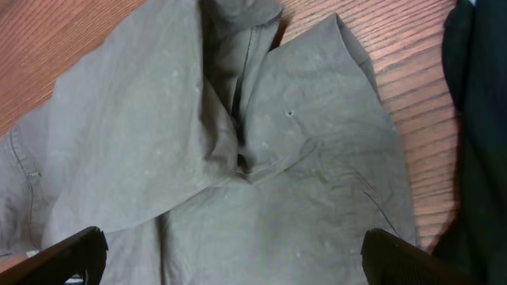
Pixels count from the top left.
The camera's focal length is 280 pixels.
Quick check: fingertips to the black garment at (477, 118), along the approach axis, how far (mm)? 93 millimeters
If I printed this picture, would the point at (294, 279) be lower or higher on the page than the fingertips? lower
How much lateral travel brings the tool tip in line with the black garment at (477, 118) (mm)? 155 millimeters right
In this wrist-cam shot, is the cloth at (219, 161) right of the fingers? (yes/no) no
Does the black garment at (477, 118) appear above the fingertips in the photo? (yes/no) yes
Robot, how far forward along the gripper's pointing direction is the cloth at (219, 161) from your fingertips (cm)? 10.6 centimeters
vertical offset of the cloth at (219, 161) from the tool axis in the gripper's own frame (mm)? 25 millimeters down
